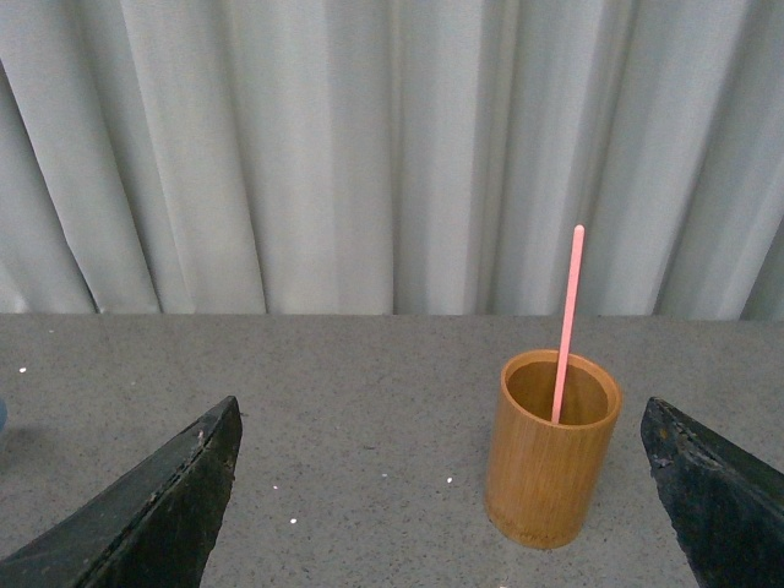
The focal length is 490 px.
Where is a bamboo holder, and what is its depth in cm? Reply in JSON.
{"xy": [545, 464], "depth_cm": 32.4}
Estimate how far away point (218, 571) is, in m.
0.354
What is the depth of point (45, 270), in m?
0.622
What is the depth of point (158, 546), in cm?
7.1
